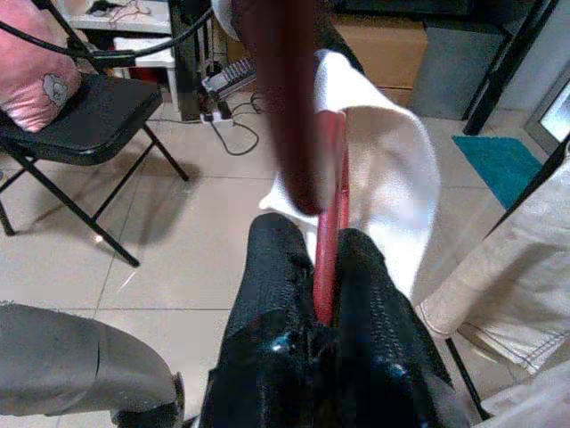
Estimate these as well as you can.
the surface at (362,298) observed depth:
6.5 centimetres.
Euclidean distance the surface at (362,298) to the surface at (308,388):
1.8 centimetres.
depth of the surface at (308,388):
5.9 centimetres.
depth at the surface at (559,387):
48.4 centimetres.
